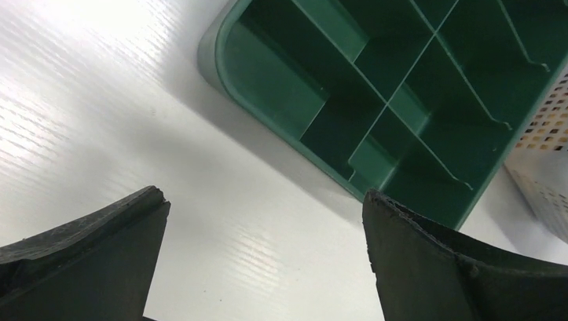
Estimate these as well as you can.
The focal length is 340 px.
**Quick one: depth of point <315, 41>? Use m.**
That's 0.21 metres.

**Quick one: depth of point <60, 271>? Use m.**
That's 0.08 metres.

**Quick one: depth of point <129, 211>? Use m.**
That's 0.11 metres.

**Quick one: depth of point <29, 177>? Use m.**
That's 0.20 metres.

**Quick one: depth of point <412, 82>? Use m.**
That's 0.30 metres.

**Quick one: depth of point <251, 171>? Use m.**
That's 0.27 metres.

